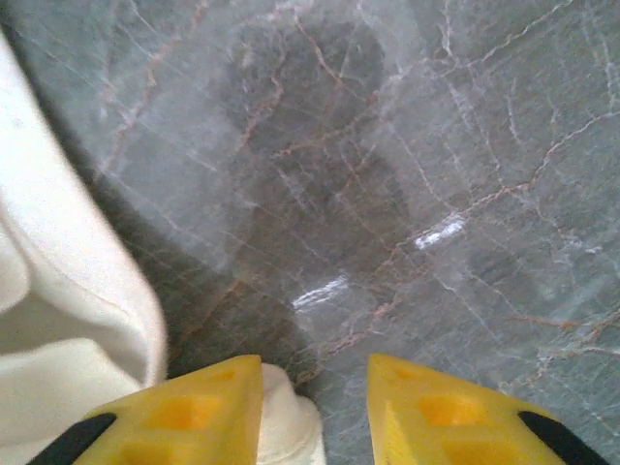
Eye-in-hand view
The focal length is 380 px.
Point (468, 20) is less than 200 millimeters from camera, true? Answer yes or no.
yes
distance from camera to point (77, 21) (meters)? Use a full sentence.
The camera sees point (77, 21) at a depth of 0.087 meters.
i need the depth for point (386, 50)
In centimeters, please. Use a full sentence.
In this image, the depth of point (386, 50) is roughly 8.9 centimeters.
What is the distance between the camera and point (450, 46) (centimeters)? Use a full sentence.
Point (450, 46) has a depth from the camera of 8.9 centimeters.
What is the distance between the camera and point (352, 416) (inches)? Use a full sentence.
Point (352, 416) appears at a camera distance of 5.2 inches.
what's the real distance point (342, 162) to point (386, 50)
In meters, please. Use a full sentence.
The 3D distance between point (342, 162) and point (386, 50) comes to 0.028 meters.
